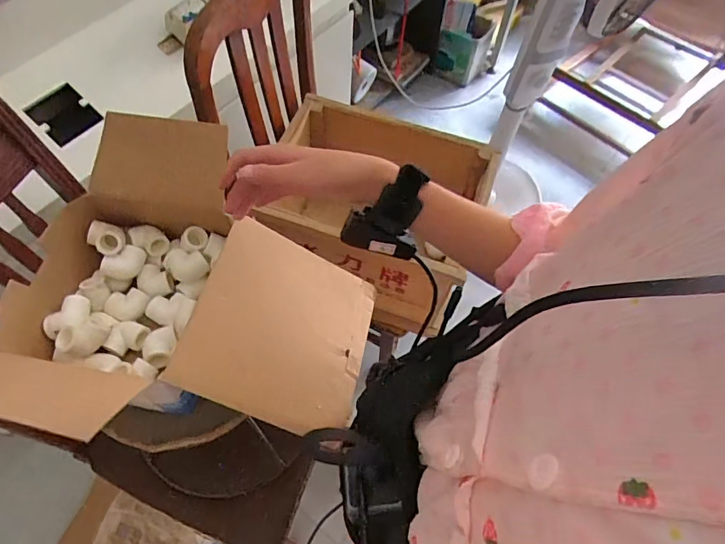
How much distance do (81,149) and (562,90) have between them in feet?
5.179

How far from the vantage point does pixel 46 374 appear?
44.1 cm

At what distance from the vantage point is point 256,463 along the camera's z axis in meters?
0.775

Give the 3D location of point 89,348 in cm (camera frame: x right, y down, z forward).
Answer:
(-34.0, 9.4, 55.1)

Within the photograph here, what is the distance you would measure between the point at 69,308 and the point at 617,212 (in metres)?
0.593

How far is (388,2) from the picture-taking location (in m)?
1.590

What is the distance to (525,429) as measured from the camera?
0.228m

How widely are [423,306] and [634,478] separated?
2.374 feet

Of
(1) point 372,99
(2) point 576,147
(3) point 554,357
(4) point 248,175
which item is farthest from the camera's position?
(1) point 372,99

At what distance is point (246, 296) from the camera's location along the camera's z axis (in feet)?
1.791

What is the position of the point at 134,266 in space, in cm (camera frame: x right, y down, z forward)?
(-31.5, -0.8, 61.7)

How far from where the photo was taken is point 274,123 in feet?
3.240

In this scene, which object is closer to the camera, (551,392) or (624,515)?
(624,515)

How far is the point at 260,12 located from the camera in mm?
754

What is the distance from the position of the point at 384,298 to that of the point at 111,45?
78.1 centimetres

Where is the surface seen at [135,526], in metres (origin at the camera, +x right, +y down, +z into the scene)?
(-0.493, 0.551, 0.971)

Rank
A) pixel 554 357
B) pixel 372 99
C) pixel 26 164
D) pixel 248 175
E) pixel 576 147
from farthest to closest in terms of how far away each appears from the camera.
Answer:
pixel 372 99 → pixel 576 147 → pixel 26 164 → pixel 248 175 → pixel 554 357

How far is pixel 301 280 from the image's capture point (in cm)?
59.4

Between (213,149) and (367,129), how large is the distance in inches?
16.06

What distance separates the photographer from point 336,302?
609 millimetres

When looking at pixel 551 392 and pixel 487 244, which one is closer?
pixel 551 392

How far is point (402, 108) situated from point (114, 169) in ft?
4.648

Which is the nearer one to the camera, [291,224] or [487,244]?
[487,244]
